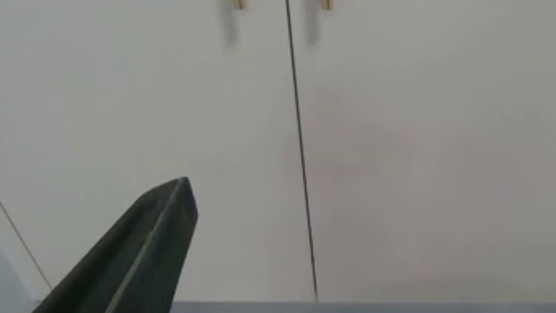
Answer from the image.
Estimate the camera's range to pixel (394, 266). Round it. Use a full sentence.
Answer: From the viewpoint of this photo, pixel (394, 266) is 69 cm away.
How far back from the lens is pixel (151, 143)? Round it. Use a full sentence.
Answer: The camera depth at pixel (151, 143) is 62 cm.
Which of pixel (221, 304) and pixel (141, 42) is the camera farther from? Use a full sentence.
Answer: Out of pixel (221, 304) and pixel (141, 42), the one further from the camera is pixel (221, 304).
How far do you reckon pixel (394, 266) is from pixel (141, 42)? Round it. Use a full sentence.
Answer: The vector from pixel (394, 266) to pixel (141, 42) has a length of 41 cm.
